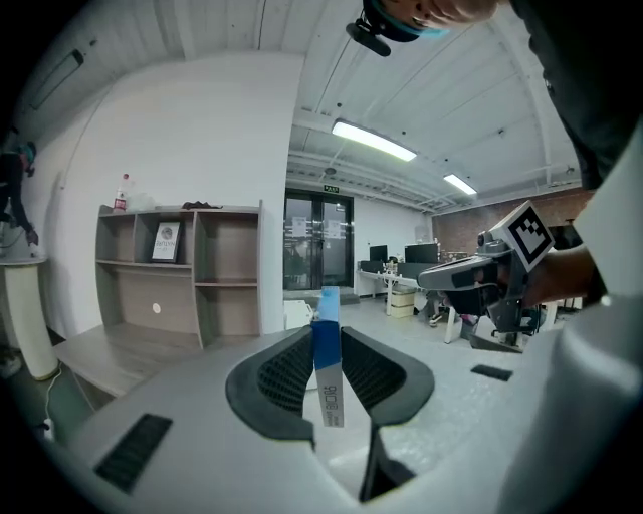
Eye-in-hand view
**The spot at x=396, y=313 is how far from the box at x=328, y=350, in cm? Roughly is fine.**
Around 281 cm.

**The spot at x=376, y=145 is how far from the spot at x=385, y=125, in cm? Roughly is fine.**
Around 52 cm.

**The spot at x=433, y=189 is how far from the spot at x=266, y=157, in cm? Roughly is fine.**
Around 414 cm.

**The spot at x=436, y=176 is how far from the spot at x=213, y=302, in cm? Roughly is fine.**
Around 374 cm.

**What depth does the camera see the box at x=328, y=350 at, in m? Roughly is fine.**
Around 0.10 m.

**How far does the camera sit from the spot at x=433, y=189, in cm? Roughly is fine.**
It's 316 cm away.

